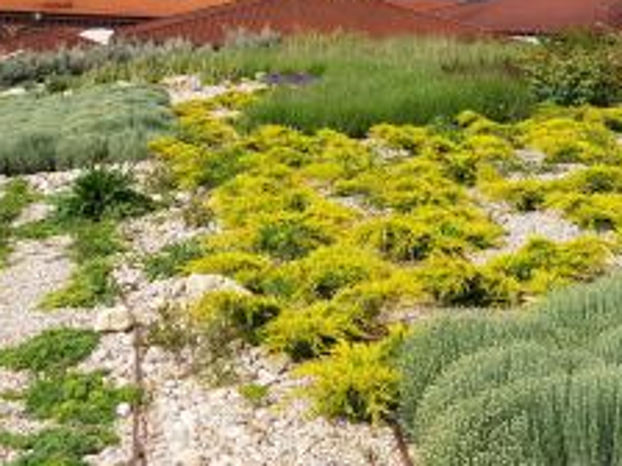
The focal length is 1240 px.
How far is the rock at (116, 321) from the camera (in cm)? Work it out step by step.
Opposite edges: (92, 320), (134, 318)
Physical span ≈ 21.2 cm
Span in pixels = √((134 − 92)² + (320 − 318)²) = 42 px
Distance from the camera = focal length × physical span ÷ span in pixels = 1240 × 21.2 ÷ 42 = 625.9 cm
